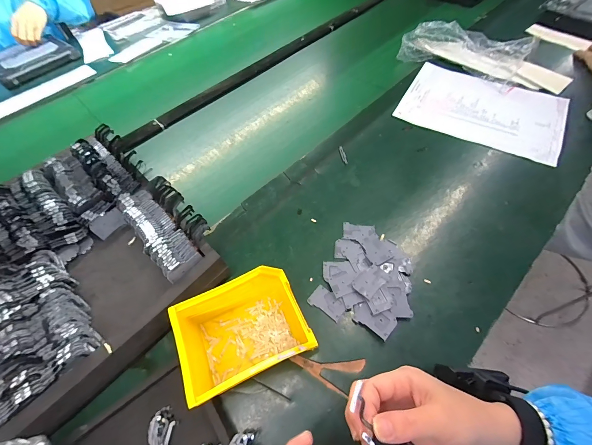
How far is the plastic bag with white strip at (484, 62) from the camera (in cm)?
59.5
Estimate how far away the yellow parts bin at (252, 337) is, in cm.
32.3
